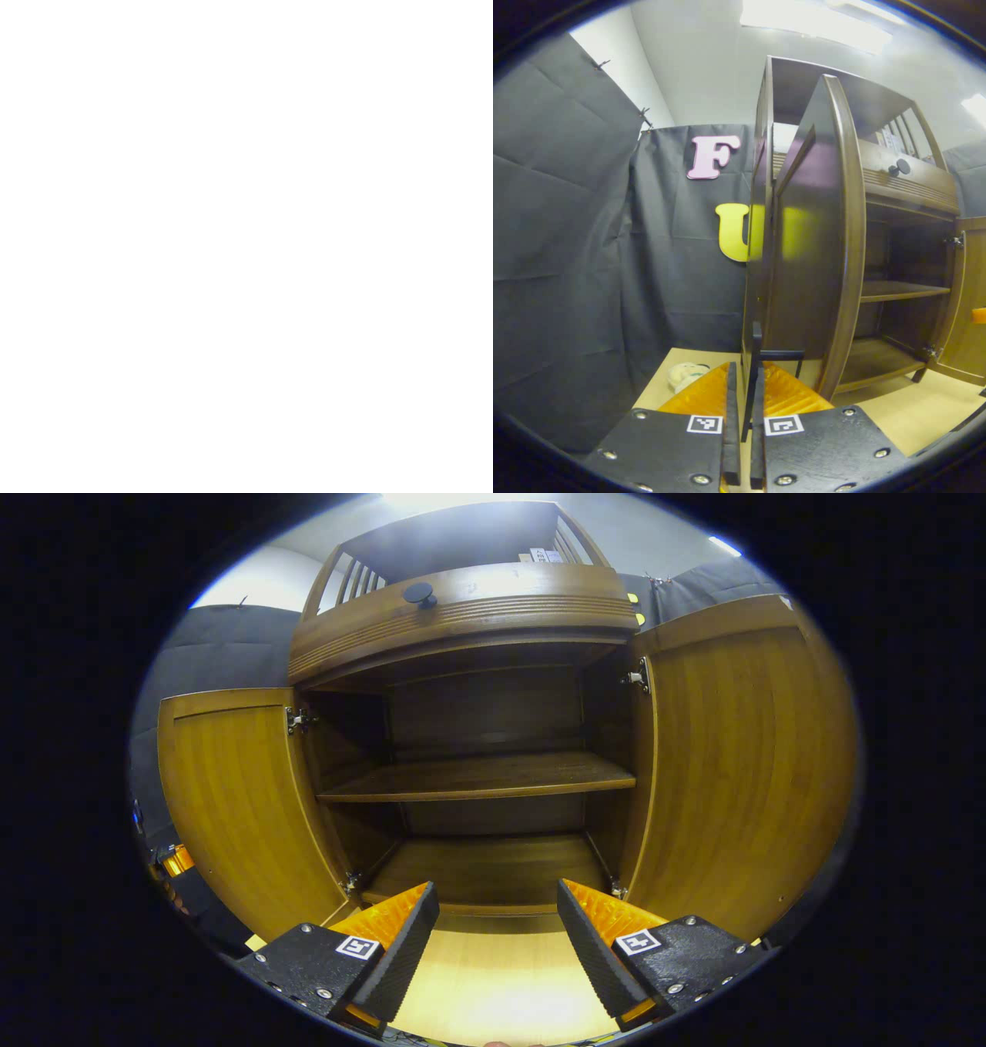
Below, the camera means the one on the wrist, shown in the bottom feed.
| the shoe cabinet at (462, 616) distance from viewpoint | 9.8 in |
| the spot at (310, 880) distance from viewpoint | 11.8 in |
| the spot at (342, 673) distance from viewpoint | 11.5 in |
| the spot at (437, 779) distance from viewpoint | 15.7 in |
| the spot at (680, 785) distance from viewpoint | 8.2 in |
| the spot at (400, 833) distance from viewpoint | 26.6 in |
